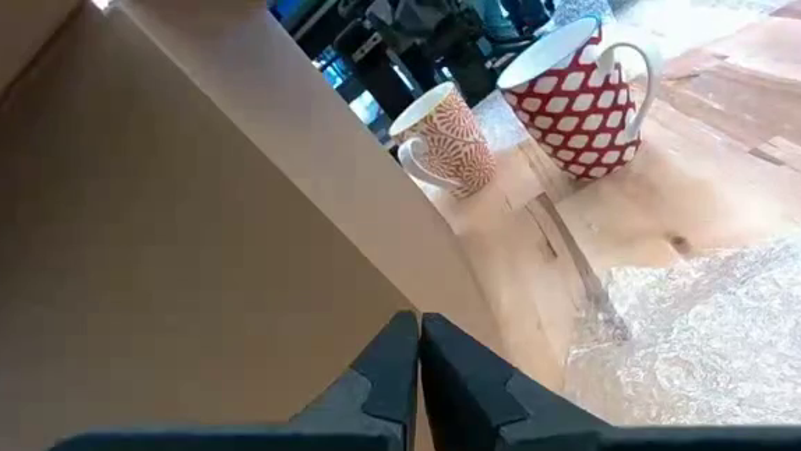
The lateral correction needed for the bubble wrap at (699,353) is to the right.
Depth-wise, along the approach, the mug at (568,97) lies in front of the fingers by 255 mm.
Centering the tool tip on the mug at (568,97) calls for a sideways translation of 126 mm right.
On the wrist cam picture, the bubble wrap at (699,353) is away from where the fingers aim, vertically, by 65 mm down.
The forward distance from the fingertips along the approach axis to the bubble wrap at (699,353) is 94 mm.
